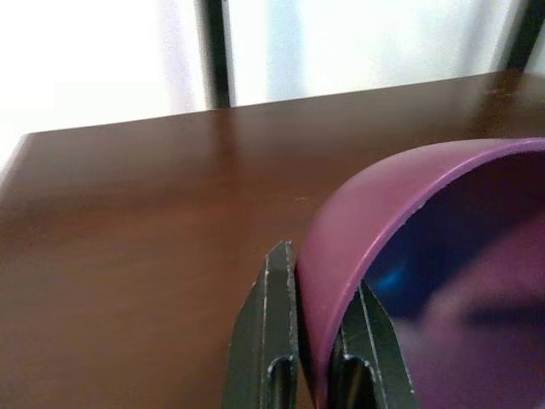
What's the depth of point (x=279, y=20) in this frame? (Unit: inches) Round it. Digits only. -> 22
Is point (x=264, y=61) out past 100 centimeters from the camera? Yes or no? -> no
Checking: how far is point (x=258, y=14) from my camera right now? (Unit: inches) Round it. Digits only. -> 21
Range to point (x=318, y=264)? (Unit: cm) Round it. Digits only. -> 7
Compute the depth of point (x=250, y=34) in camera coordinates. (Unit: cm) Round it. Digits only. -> 55
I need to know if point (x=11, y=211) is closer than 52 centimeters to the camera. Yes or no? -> yes
